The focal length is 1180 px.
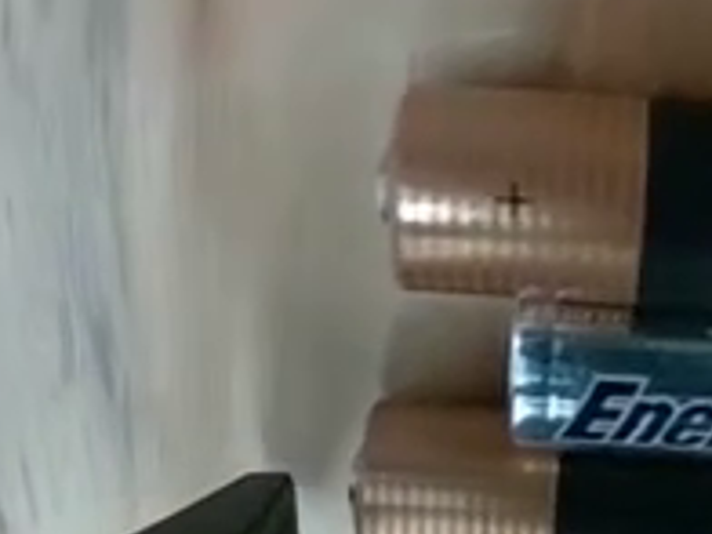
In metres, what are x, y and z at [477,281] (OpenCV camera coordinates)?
(0.008, 0.001, 0.075)

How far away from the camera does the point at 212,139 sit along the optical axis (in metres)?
0.09

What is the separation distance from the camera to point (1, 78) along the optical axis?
8.7 cm

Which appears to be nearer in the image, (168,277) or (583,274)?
(583,274)

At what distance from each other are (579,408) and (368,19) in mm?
29

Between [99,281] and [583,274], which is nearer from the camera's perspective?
[583,274]

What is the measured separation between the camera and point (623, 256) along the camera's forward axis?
0.07m

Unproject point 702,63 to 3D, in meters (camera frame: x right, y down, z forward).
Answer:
(0.023, -0.013, 0.075)

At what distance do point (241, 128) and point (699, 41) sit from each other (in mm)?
32

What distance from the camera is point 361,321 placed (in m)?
0.09

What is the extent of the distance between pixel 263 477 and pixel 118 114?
0.124ft

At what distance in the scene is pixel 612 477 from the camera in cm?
8.8

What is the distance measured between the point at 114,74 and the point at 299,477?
0.04m

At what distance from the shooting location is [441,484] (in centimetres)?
9.2

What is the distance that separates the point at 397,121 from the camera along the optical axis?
0.07m

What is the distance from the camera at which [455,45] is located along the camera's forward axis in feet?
0.26

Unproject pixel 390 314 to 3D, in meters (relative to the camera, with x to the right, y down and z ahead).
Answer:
(0.003, 0.004, 0.093)

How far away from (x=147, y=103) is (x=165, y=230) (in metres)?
0.01

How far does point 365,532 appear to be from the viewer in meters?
0.09

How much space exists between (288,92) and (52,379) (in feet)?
0.12
